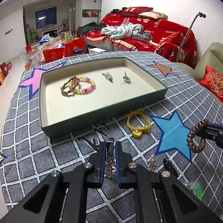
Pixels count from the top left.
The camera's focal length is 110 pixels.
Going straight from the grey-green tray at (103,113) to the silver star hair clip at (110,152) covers 7.9 centimeters.
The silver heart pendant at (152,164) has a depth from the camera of 14.9 centimeters.
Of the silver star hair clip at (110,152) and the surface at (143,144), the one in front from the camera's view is the silver star hair clip at (110,152).
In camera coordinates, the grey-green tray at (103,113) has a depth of 18.4 centimeters.
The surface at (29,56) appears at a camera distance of 57.9 centimeters.
